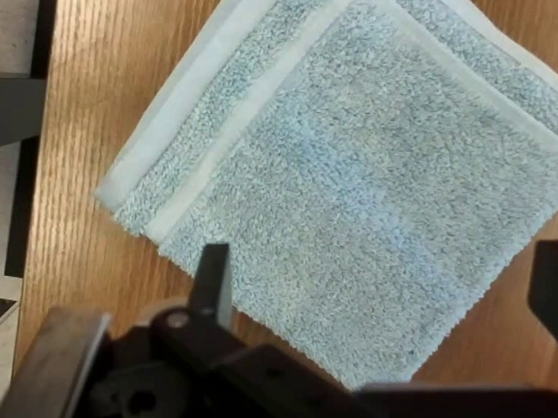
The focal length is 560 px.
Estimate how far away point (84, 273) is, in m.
0.28
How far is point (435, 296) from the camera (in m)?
0.28
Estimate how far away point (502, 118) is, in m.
0.27
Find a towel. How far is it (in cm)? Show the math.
Location: (387, 182)
Opposite edges: (267, 325), (474, 74)
Apparent span = sqrt((474 - 267)**2 + (325 - 74)**2) = 325 px
True span ~ 16.0 cm
Depth = focal length * true span / apparent span = 560 * 16.0 / 325 = 27.6 cm
